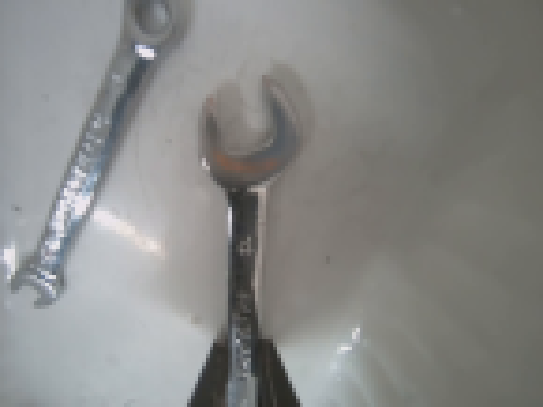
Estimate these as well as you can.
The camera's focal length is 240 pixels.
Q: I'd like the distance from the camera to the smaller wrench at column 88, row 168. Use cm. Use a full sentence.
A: The range from the camera to the smaller wrench at column 88, row 168 is 6.1 cm.
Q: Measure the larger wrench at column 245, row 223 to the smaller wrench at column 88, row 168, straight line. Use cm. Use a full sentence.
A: In the real scene, the larger wrench at column 245, row 223 and the smaller wrench at column 88, row 168 are separated by 4.6 cm, point to point.
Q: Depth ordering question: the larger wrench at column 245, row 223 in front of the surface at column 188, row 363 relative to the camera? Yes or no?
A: yes
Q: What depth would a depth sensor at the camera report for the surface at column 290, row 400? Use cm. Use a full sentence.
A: The surface at column 290, row 400 appears at a camera distance of 6.3 cm.
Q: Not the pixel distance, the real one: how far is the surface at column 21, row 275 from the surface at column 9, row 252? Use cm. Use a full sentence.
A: A straight line from the surface at column 21, row 275 to the surface at column 9, row 252 would be 0.8 cm long.
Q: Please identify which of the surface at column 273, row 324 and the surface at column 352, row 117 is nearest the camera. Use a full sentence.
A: Of the two, the surface at column 273, row 324 and the surface at column 352, row 117, the one nearest the camera is the surface at column 352, row 117.
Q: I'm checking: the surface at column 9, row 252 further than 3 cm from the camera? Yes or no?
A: yes
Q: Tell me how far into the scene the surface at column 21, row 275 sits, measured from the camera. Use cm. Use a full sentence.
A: The range from the camera to the surface at column 21, row 275 is 6.7 cm.
